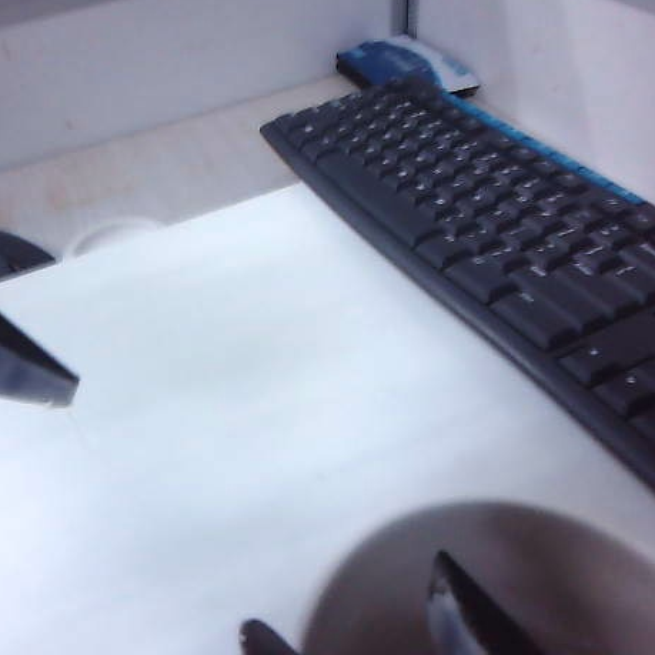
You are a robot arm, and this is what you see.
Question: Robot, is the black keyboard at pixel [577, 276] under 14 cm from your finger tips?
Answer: No.

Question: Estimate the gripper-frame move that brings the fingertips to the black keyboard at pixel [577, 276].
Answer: 16.5 cm to the right, then 7.4 cm down, then 22.8 cm forward.

